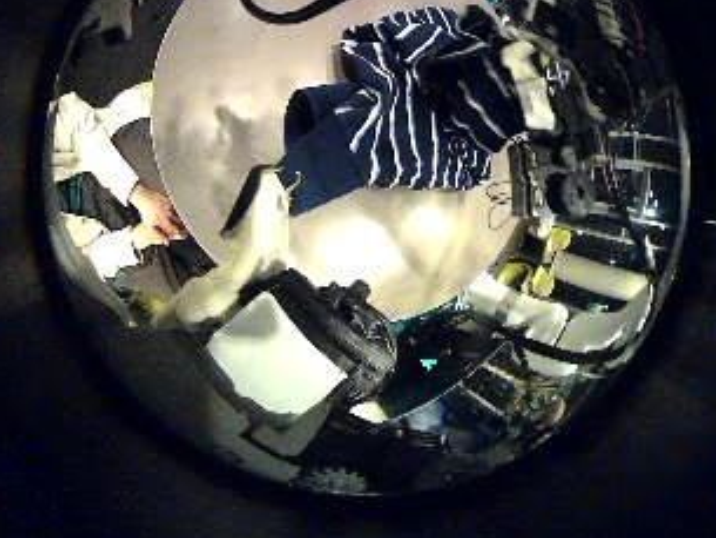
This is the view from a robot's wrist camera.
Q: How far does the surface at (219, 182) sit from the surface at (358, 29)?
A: 21.8 centimetres
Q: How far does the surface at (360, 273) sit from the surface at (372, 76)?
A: 23.3 centimetres
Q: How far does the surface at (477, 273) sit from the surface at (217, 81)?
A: 58.8 centimetres
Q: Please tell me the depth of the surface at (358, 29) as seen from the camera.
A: 6.0 centimetres
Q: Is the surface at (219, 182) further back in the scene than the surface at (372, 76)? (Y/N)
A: Y
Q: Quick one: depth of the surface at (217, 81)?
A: 7.5 centimetres
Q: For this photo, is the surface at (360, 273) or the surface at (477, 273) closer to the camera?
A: The surface at (360, 273)
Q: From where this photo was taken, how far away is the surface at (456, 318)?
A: 59.1 centimetres
